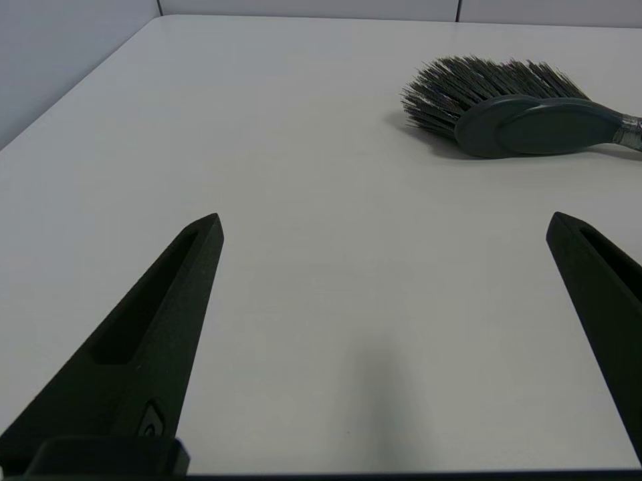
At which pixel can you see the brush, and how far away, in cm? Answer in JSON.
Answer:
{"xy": [546, 116], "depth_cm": 30.1}

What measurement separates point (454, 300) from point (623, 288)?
0.15 metres

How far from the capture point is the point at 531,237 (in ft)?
0.85

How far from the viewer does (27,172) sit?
33.5 centimetres

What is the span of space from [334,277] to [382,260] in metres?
0.03

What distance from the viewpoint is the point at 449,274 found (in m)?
0.24

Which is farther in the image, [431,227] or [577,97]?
[577,97]

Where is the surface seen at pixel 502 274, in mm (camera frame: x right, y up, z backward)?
(105, -19, -239)

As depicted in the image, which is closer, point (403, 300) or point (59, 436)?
point (59, 436)

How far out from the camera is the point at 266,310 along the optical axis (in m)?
0.23

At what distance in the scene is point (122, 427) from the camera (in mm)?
67

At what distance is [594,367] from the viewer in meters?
0.19

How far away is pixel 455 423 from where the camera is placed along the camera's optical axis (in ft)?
0.58

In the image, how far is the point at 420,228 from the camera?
27.1 centimetres

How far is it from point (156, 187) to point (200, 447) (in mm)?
196

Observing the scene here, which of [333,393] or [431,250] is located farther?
[431,250]

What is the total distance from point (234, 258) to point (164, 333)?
0.575 feet

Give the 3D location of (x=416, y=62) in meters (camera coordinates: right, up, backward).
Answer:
(0.109, 0.200, -0.479)
